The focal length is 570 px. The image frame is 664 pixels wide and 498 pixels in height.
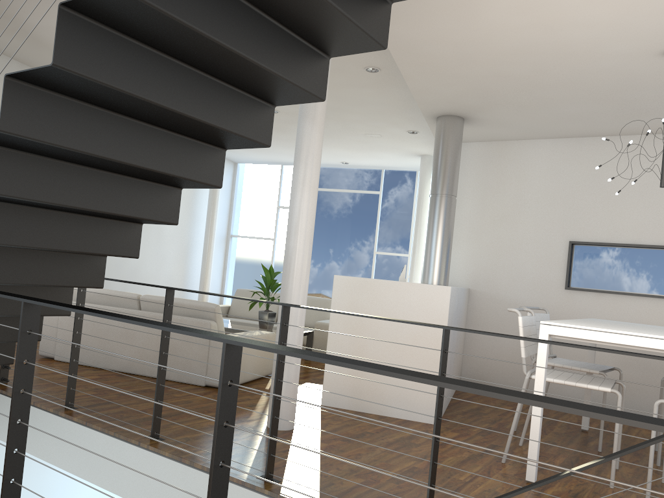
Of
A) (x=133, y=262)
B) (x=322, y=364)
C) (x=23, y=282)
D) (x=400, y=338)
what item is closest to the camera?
(x=23, y=282)

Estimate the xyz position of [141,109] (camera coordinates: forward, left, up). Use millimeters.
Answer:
(1914, 634, 513)

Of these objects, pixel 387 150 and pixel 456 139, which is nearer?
pixel 456 139

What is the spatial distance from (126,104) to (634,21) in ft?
7.83

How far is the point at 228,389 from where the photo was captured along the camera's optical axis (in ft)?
3.48

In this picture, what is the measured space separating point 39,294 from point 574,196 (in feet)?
13.4

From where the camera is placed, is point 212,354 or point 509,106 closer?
point 212,354

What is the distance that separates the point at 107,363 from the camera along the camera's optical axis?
412 cm

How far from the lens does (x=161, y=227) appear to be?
283 inches

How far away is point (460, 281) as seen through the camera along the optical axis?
17.5 feet

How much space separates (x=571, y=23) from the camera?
2.84 m

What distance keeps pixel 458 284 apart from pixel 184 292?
405 centimetres

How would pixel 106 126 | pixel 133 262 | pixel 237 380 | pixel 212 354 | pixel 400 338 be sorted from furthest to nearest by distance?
1. pixel 133 262
2. pixel 212 354
3. pixel 400 338
4. pixel 106 126
5. pixel 237 380

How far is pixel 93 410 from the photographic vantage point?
306cm

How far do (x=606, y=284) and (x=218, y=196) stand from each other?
16.6 ft

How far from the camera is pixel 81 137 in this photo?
6.19 ft

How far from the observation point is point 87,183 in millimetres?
2186

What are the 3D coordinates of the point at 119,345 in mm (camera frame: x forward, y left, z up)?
(4100, 1515, -584)

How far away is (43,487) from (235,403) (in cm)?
558

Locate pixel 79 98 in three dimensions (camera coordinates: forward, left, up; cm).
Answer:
(185, 81, 53)

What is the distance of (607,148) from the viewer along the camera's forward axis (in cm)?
471

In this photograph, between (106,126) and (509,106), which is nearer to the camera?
(106,126)

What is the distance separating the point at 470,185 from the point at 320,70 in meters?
3.47
